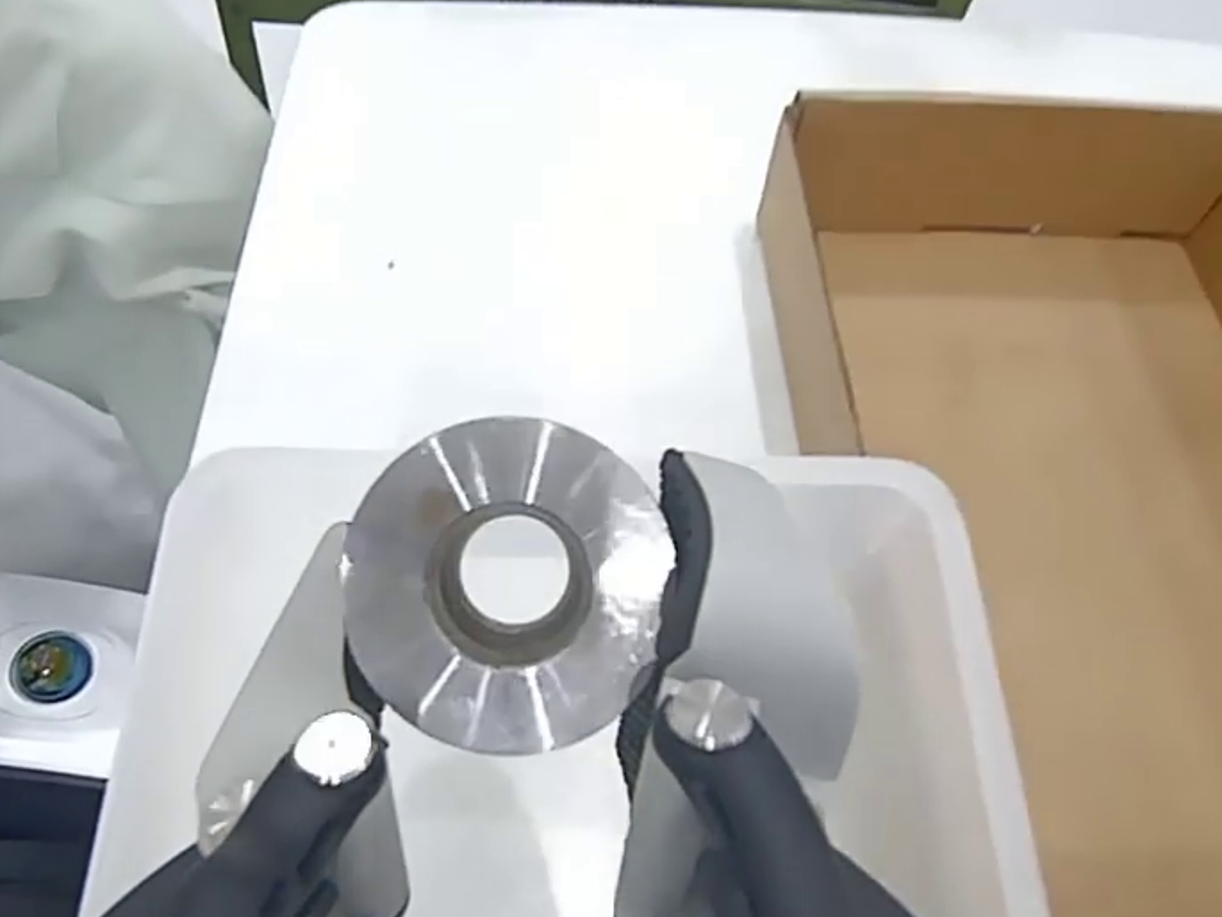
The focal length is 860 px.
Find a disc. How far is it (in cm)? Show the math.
Position in the image: (471, 680)
Opposite edges: (468, 747), (536, 419)
Apparent size = sqrt((536 - 468)**2 + (747 - 419)**2) = 335 px
Real size ~ 4.0 cm
Depth = focal length * real size / apparent size = 860 * 4.0 / 335 = 10.3 cm
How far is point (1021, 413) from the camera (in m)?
0.34
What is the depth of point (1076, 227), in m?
0.39
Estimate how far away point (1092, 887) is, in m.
0.26
